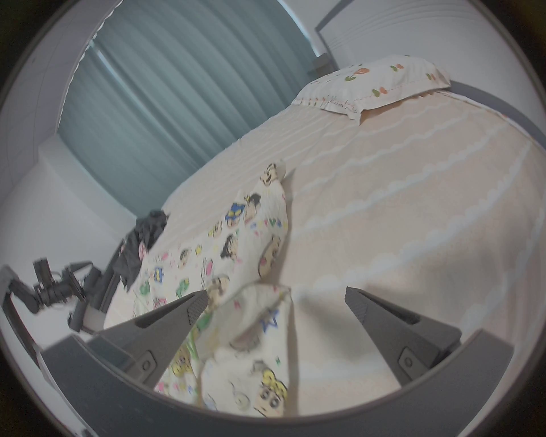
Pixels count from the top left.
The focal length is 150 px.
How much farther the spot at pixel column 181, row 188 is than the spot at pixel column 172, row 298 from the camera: one thousand six millimetres.
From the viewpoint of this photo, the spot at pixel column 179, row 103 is one thousand forty-three millimetres away.
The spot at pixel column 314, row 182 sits two hundred thirty millimetres from the camera.
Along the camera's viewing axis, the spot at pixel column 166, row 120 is one thousand one hundred thirty-three millimetres out.
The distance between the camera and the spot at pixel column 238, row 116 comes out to one thousand two hundred twenty-five millimetres.
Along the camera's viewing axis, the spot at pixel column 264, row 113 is one thousand two hundred twenty-two millimetres out.
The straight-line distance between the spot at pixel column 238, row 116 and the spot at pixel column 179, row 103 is six hundred seventeen millimetres.
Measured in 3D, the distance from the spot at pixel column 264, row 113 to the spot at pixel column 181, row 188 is one thousand sixty-two millimetres.
